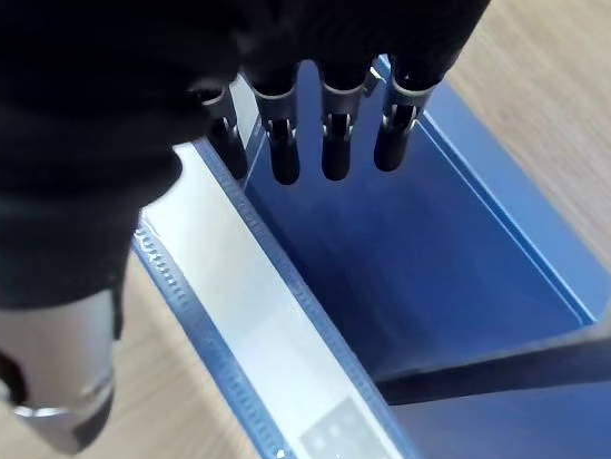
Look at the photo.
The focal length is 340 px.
Which is farther from the spot the photo was taken from, the point at (x=270, y=369) or the point at (x=170, y=31)? The point at (x=270, y=369)
Compute the depth of the point at (x=564, y=439) in camera coordinates. Measure in inches. 6.3 inches
What is the Euclidean distance between the point at (x=170, y=31) and the point at (x=565, y=0)? Measure in inches. 6.5 inches
depth of the point at (x=296, y=374)
Measure in inches. 3.6 inches
Estimate depth: the point at (x=565, y=0). Measure in inches. 5.4 inches
